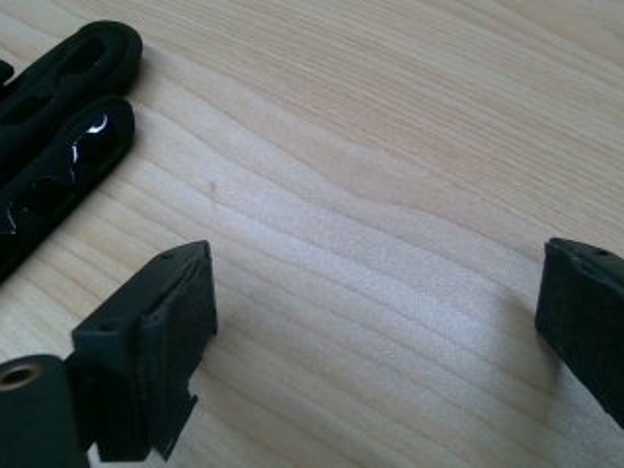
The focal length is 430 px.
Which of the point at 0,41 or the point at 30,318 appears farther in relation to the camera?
the point at 0,41

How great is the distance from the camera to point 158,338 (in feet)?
0.209

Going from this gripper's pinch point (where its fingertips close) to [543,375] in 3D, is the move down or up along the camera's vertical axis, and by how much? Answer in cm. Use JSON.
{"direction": "down", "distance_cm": 2.6}

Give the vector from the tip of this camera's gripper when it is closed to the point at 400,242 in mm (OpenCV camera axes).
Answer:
(8, -4, 1)

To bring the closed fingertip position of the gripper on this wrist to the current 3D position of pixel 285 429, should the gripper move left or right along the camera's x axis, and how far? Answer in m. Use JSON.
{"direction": "left", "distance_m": 0.022}

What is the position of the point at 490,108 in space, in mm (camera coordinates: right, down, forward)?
(58, -41, 135)

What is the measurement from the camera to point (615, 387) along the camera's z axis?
0.065 metres

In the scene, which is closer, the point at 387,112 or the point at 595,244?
the point at 595,244

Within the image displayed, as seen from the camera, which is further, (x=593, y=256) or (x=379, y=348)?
(x=379, y=348)

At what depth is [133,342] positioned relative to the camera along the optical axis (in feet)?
0.201

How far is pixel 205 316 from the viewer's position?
0.288ft

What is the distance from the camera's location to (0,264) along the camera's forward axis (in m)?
0.111

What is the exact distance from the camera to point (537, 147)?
126 millimetres

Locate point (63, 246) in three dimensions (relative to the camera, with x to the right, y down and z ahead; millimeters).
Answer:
(-67, 3, 118)

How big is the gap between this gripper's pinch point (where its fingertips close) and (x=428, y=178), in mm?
31

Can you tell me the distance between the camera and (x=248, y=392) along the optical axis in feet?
0.318

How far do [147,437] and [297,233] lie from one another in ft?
0.208

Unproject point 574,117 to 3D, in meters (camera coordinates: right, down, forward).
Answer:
(0.085, -0.038, 0.131)

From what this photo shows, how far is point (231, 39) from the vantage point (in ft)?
0.516

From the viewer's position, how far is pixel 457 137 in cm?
13.0

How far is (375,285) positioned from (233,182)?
0.051 metres

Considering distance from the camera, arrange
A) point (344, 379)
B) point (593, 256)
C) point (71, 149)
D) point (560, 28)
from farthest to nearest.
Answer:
1. point (560, 28)
2. point (71, 149)
3. point (344, 379)
4. point (593, 256)

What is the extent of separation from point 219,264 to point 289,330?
0.026 m

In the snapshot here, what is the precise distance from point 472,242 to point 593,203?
39 mm

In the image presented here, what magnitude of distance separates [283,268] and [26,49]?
0.430 feet

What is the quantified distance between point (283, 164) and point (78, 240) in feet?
0.196

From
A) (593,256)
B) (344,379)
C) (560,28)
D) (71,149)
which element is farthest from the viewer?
(560,28)
